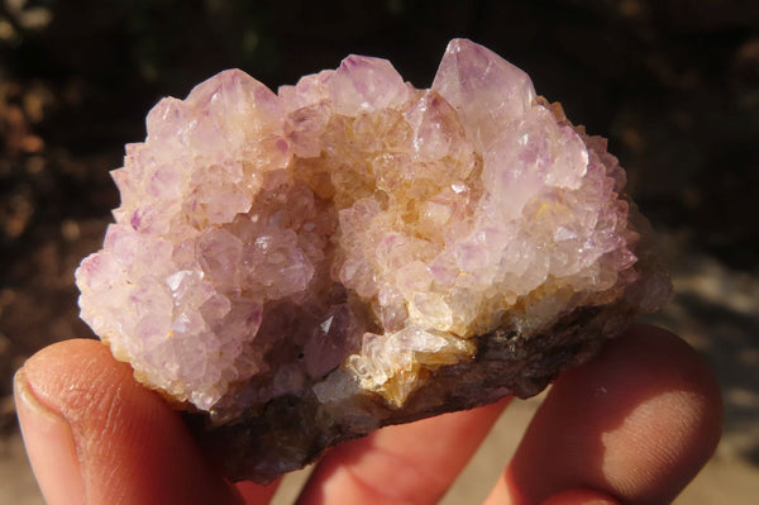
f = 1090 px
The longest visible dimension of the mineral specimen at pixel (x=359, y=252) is 6.1cm.
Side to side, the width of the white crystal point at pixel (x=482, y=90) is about 1.1cm.
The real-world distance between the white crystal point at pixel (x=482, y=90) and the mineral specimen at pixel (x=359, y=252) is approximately 2.2cm.
